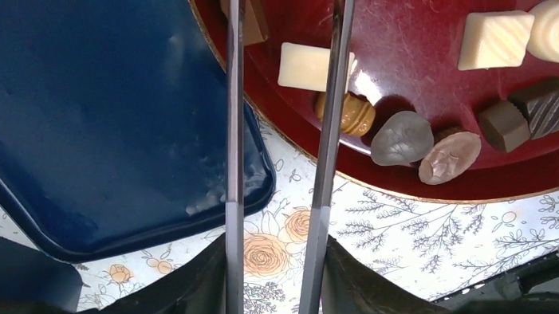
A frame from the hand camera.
Prompt: How far is it from the fingertips to the cream square @ (497, 31)? Tell me briefly.
Response: 14.4 centimetres.

Prompt: Tell me the sideways offset of the red plate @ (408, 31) relative to the end effector. Tell me briefly.
Response: That's 6.8 centimetres right.

Prompt: Relative to the hand, does the chocolate @ (545, 101) fall on the left or right? Tell me briefly.
Response: From what I can see, right.

Prompt: find the forward offset of the red plate from the fingertips along the gripper's axis
Tell me briefly.
Response: 9.7 centimetres along the approach axis.

